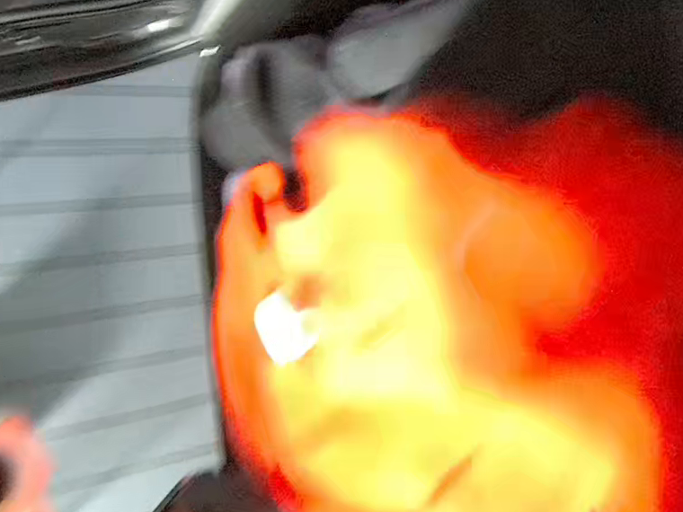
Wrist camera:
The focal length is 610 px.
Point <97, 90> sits 72.1 cm from the camera.
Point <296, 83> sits 19.4 cm from the camera.
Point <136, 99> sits 73.5 cm from the camera.
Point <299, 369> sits 17.0 cm from the camera.
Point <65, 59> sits 31.5 cm from the camera.
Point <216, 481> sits 26.6 cm from the camera.
